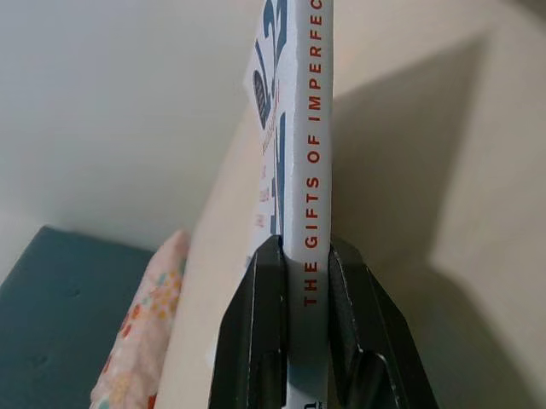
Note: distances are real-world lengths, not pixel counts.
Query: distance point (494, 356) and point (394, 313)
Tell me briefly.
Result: ~0.029 m
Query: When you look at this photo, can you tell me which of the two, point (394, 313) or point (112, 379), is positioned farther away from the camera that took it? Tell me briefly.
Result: point (112, 379)
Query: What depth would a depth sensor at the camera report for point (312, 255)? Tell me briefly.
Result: It's roughly 0.082 m from the lens.
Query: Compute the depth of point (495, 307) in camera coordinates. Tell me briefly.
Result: The camera is 0.081 m from point (495, 307).
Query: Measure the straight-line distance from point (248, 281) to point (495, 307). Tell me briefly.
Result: I'd say 0.058 m.
